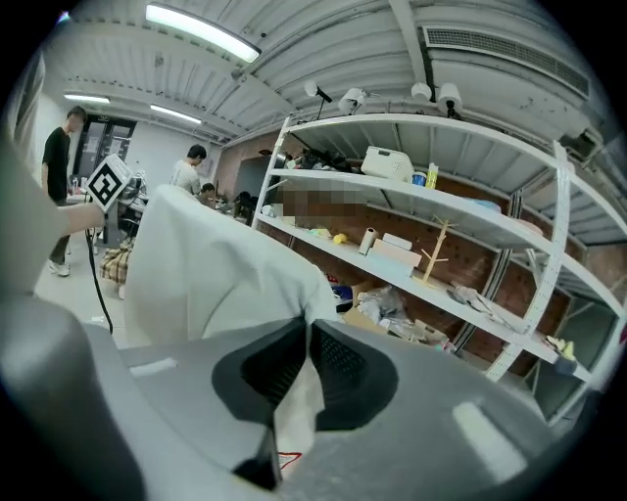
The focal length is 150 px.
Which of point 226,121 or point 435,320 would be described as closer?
point 435,320

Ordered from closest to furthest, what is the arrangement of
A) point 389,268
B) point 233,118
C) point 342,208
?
point 389,268 < point 342,208 < point 233,118

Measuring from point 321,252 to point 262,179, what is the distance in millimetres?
1162

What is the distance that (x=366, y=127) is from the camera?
2.582 feet

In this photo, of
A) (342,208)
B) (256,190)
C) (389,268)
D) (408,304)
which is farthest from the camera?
(256,190)

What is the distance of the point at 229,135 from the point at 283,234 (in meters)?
3.654

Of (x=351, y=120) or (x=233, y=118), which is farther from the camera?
(x=233, y=118)

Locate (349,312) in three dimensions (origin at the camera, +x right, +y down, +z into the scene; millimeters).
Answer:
(219, 366, 777)

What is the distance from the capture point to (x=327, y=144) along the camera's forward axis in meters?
1.214

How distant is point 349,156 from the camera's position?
131.8 centimetres

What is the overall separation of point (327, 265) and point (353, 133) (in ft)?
4.076

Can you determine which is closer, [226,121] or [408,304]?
[408,304]

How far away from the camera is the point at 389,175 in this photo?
64.1 centimetres

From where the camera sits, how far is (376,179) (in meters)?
0.672

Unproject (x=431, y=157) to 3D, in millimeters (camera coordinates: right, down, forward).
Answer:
(855, -641, 770)

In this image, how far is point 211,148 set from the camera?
3.771 meters

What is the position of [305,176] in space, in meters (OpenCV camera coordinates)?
(-0.036, -0.493, 0.965)

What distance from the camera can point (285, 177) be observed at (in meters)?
1.230

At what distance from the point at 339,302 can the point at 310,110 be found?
7.587 ft

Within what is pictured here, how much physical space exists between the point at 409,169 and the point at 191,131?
5337 millimetres

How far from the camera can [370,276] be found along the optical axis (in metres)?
1.288

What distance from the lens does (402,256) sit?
65.2 cm

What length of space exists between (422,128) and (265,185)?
1245 mm
